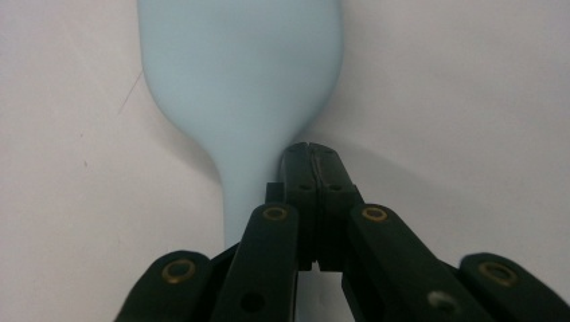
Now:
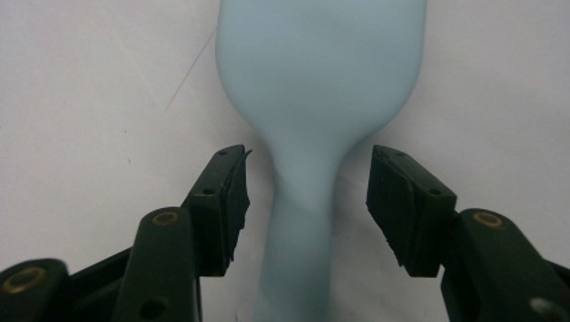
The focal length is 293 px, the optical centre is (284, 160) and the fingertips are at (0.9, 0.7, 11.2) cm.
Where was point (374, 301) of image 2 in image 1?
[315, 299]
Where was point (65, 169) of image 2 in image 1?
[27, 172]
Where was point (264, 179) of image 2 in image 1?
[207, 181]
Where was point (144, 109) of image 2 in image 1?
[98, 113]
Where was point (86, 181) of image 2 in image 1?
[47, 183]
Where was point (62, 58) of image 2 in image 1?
[22, 64]
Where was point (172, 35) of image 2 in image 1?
[123, 39]
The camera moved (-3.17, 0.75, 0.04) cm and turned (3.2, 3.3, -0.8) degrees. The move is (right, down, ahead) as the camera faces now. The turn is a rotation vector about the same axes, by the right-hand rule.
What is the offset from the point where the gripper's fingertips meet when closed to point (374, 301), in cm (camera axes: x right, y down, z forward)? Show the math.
In image 1: (315, 299)
Lens distortion: small
With the camera's turn undone = (315, 299) rotated by (-3.2, -3.3, 0.8) degrees = (297, 319)
Parallax in x = 297 - 374 = -77 px
Pixels from centre = 297 - 284 = 13 px
Depth = (focal length * move right - pixels from centre * move ahead) / parallax = (293 * (-3.17) - 13 * 0.04) / (-77) = (-928.81 - 0.52) / (-77) = -929.33 / (-77) = 12.1 cm
Right of the camera = (x - centre x) * depth / focal length = (374 - 284) * 12.1 / 293 = 3.7 cm
Down from the camera = (y - centre y) * depth / focal length = (301 - 160) * 12.1 / 293 = 5.8 cm
From the fingertips = (right, down, depth) - fingertips = (3.7, 5.8, 12.1) - (0.9, 0.7, 11.2) = (2.8, 5.1, 0.9) cm
Would the fingertips close on that exact spot? no
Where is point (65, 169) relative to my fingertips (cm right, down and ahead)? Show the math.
In image 1: (27, 172)
Lens distortion: small
With the camera's turn undone = (27, 172) rotated by (-3.2, -3.3, 0.8) degrees = (-6, 186)
Parallax in x = -6 - 65 = -71 px
Pixels from centre = -6 - 284 = -290 px
Depth = (focal length * move right - pixels from centre * move ahead) / parallax = (293 * (-3.17) - (-290) * 0.04) / (-71) = (-928.81 - (-11.6)) / (-71) = -917.21 / (-71) = 12.9 cm
Right of the camera ≈ -9.8 cm
Down from the camera ≈ 0.4 cm
From the fingertips = (right, down, depth) - fingertips = (-9.8, 0.4, 12.9) - (0.9, 0.7, 11.2) = (-10.7, -0.3, 1.7) cm
Would the fingertips close on that exact spot? no
